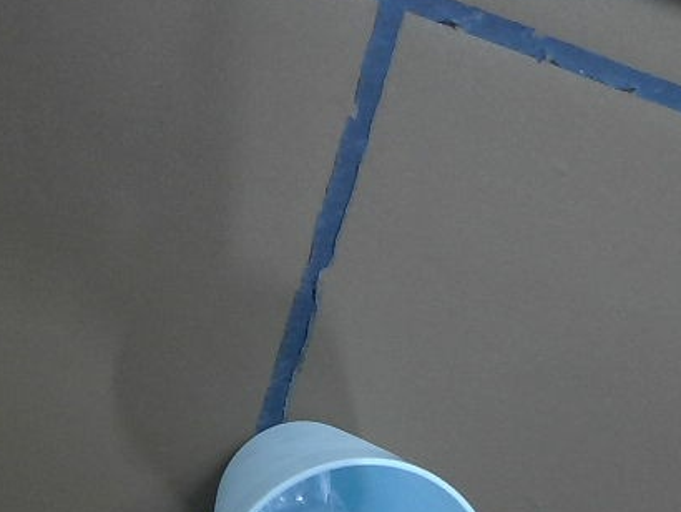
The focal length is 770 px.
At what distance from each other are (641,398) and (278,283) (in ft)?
0.495

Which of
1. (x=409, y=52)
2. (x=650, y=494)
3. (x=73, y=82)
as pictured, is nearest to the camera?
(x=73, y=82)

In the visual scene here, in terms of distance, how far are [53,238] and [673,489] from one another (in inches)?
9.98

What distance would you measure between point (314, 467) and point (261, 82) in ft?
0.450

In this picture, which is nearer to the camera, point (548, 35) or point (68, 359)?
point (68, 359)

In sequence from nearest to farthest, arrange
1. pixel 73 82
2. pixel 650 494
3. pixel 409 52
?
1. pixel 73 82
2. pixel 409 52
3. pixel 650 494

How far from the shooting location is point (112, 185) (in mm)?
256

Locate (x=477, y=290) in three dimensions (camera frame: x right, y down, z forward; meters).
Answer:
(0.051, 0.013, 0.287)

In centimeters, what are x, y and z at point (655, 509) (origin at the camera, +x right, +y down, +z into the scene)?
(12.5, 10.1, 30.7)

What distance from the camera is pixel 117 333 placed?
0.258 m

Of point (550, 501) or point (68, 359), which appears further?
point (550, 501)

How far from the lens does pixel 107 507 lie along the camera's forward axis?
258 mm

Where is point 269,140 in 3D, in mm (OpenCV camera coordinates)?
(-24, -40, 267)

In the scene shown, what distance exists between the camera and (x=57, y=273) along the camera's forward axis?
253 millimetres

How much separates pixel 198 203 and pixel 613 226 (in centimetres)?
15.7

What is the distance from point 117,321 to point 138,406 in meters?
0.030

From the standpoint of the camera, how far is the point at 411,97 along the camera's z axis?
0.278 meters

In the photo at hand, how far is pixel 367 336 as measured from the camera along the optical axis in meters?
0.278

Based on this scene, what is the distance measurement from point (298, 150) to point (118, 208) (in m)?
0.064

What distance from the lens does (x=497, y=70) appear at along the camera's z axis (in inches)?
11.24

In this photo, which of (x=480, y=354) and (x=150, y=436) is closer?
(x=150, y=436)

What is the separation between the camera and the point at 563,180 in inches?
11.53

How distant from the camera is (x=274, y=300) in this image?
0.269 metres
